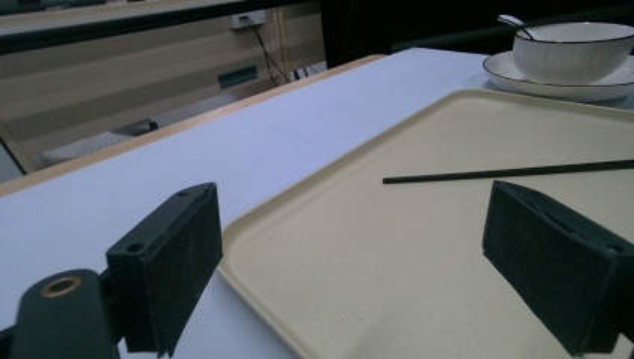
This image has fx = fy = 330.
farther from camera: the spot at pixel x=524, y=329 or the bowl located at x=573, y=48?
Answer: The bowl located at x=573, y=48 lies farther out.
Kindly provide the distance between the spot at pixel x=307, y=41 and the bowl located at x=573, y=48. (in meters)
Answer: Straight line: 1.422 metres.
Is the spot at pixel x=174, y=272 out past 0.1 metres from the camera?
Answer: No
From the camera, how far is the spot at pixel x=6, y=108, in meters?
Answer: Depth: 1.037 metres.
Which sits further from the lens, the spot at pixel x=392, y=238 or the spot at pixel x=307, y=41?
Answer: My answer is the spot at pixel x=307, y=41.
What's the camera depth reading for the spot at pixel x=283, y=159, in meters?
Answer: 0.328 metres or so.
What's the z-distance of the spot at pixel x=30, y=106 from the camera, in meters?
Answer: 1.077 metres.
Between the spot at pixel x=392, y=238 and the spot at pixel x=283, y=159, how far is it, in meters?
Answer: Around 0.152 metres.
